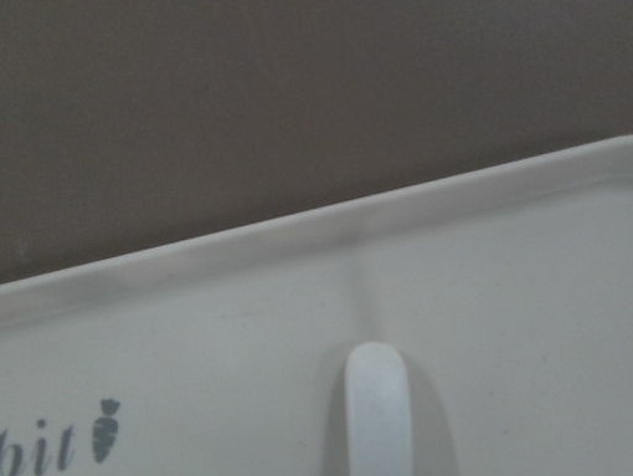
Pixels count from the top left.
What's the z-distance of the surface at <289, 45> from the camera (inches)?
It's about 7.3 in away.
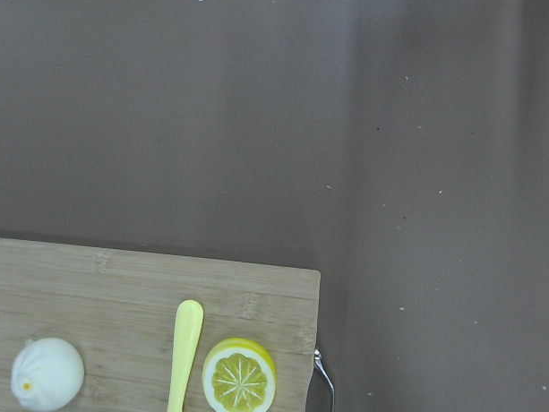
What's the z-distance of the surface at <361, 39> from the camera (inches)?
It's about 12.9 in away.
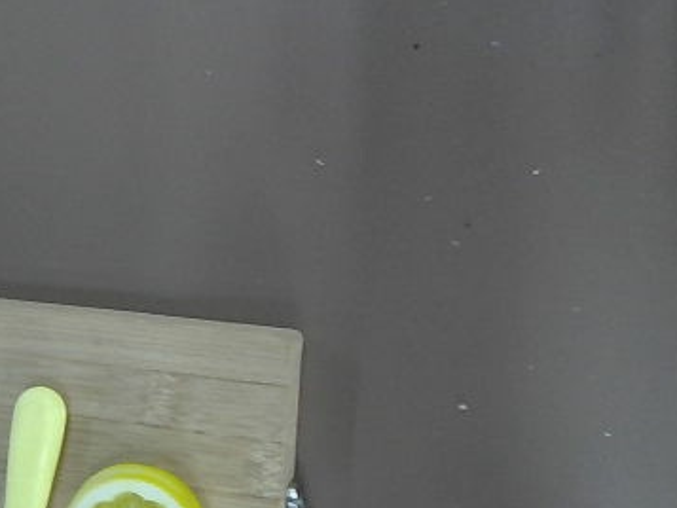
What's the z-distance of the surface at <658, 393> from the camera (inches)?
It's about 13.1 in away.
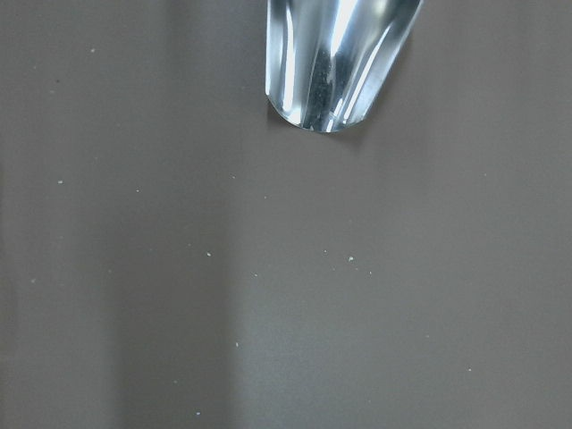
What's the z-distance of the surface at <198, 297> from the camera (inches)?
It's about 11.9 in away.
